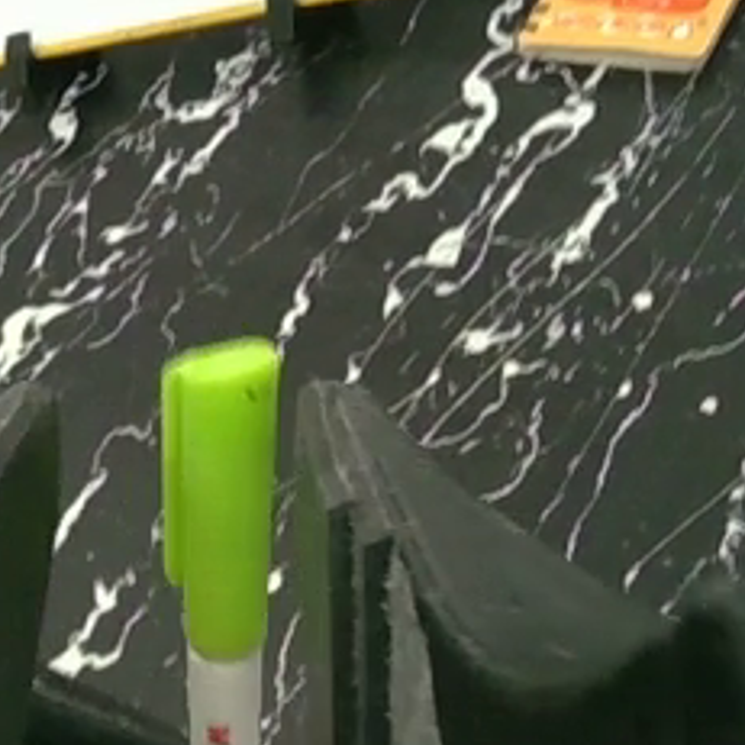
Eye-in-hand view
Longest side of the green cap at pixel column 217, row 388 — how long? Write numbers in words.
Four centimetres
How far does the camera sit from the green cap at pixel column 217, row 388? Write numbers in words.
Fifteen centimetres
